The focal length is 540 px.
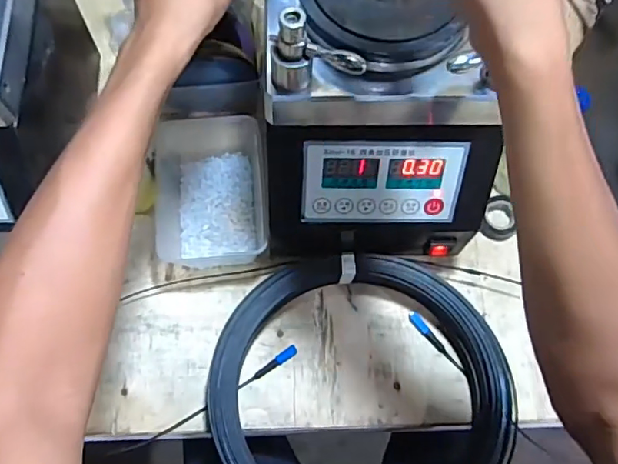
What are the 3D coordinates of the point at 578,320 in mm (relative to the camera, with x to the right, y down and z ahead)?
(156, 53, 311)

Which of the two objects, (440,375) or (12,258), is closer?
(12,258)

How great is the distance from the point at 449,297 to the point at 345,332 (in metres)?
0.124

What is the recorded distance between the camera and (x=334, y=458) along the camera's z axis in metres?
1.237

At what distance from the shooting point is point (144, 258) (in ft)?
2.079

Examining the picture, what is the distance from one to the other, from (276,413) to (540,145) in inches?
16.70

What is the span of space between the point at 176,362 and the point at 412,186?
1.059ft

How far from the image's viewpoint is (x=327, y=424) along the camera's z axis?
0.577 m

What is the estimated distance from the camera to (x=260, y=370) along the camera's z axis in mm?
594

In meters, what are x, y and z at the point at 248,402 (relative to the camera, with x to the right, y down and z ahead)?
(-0.068, 0.193, 0.581)

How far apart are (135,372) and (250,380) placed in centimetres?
13.1

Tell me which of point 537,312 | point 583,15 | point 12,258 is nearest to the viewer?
point 12,258

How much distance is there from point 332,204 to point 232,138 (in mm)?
218

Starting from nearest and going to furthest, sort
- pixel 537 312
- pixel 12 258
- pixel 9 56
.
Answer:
pixel 12 258 → pixel 537 312 → pixel 9 56

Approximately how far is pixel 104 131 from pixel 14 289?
0.378 ft

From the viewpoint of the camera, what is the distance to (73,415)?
292 mm

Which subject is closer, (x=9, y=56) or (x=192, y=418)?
(x=9, y=56)

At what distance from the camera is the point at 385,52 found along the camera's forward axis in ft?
1.465

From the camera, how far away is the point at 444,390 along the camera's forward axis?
59.7 cm

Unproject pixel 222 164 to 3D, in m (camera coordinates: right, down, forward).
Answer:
(-0.109, -0.081, 0.678)

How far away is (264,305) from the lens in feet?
1.867

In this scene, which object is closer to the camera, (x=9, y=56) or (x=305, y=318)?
(x=9, y=56)

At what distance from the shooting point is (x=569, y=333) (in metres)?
0.320
